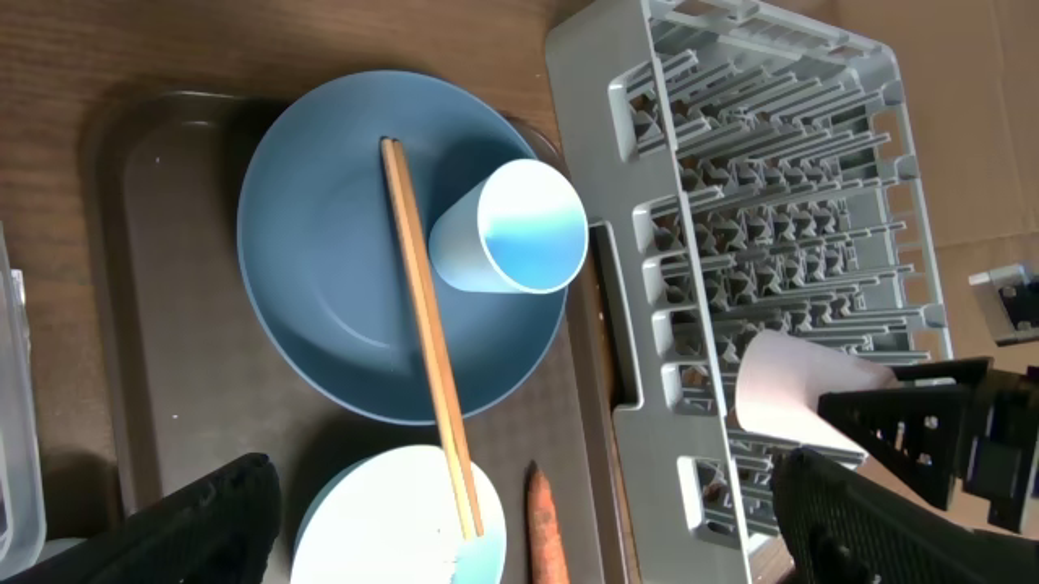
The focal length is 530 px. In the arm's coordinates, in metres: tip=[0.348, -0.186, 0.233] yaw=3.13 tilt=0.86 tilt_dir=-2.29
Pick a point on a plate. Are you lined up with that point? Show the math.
Plate: at (319, 252)
Where the gripper would land if lowered straight down: (256, 409)
Offset right in the image ~ 0.026 m
Offset up in the image ~ 0.089 m
Image right, in the arm's axes = (cos(yaw), sin(yaw)) = (cos(3.13), sin(3.13)) = (-1.000, 0.012)
Image up, in the arm's axes = (-sin(yaw), cos(yaw)) = (-0.012, -1.000)
Move = offset right * image right + offset up * image up = 0.026 * (-1.000, 0.012) + 0.089 * (-0.012, -1.000) = (-0.027, -0.089) m
Goal = tip + move = (0.348, -0.186) + (-0.027, -0.089) = (0.321, -0.275) m
Length of the move = sqrt((-0.027)**2 + (-0.089)**2) = 0.093 m
Lined up (within 0.02 m)? 0.093 >= 0.02, so no
